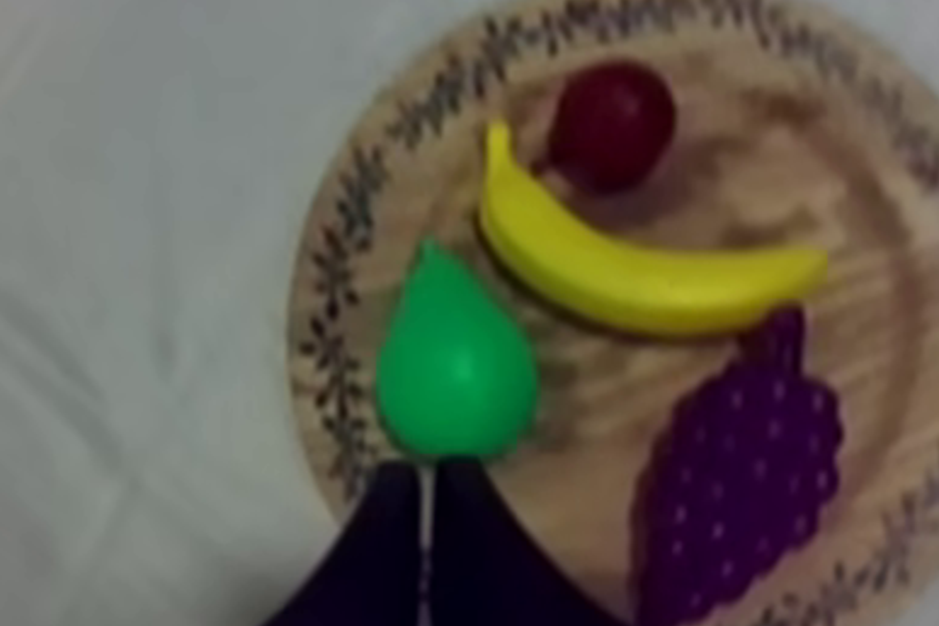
Ignore everything else; how wide is the small red fruit? Answer in cm. Roughly is fine.
5 cm
Quick one: depth of the wooden board? Answer in cm. Roughly is fine.
37 cm
Estimate the real-world distance between the pear at (x=452, y=374) and the small red fruit at (x=615, y=122). Answer in cm. Roughly is fine.
12 cm
